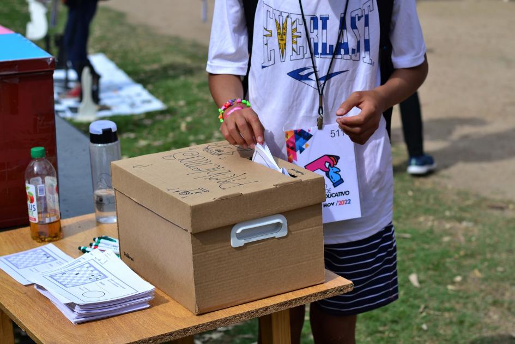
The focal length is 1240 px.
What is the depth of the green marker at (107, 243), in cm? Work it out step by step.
Edges: (93, 242), (118, 244)
Actual size across the view ~ 5.7 cm
Size in pixels = sqrt((118 - 93)**2 + (244 - 242)**2) = 25 px
Depth = focal length * actual size / size in pixels = 1240 * 5.7 / 25 = 282.7 cm
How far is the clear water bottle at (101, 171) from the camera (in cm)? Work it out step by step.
Edges: (102, 119), (110, 223)
Actual size across the view ~ 24.7 cm
Size in pixels = sqrt((110 - 102)**2 + (223 - 119)**2) = 104 px
Depth = focal length * actual size / size in pixels = 1240 * 24.7 / 104 = 294.5 cm
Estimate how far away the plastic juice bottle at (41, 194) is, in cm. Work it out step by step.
Edges: (38, 146), (46, 242)
Actual size across the view ~ 21.9 cm
Size in pixels = sqrt((46 - 38)**2 + (242 - 146)**2) = 96 px
Depth = focal length * actual size / size in pixels = 1240 * 21.9 / 96 = 282.9 cm
